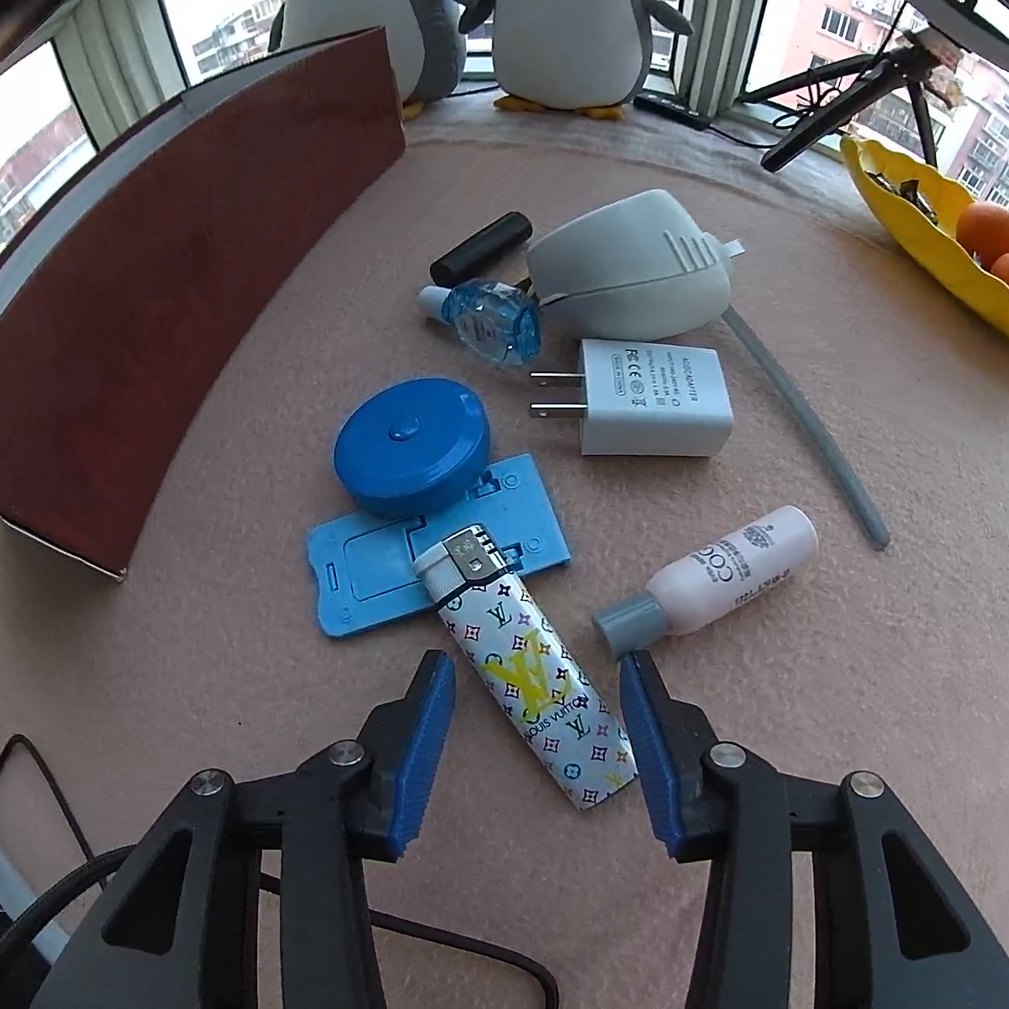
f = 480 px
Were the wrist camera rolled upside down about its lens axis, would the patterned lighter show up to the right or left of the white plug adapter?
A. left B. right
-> B
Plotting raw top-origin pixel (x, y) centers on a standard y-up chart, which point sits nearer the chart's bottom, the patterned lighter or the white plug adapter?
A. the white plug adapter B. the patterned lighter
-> A
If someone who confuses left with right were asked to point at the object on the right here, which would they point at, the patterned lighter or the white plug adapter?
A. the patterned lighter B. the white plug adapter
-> A
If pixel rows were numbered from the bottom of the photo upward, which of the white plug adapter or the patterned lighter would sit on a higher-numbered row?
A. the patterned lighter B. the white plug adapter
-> B
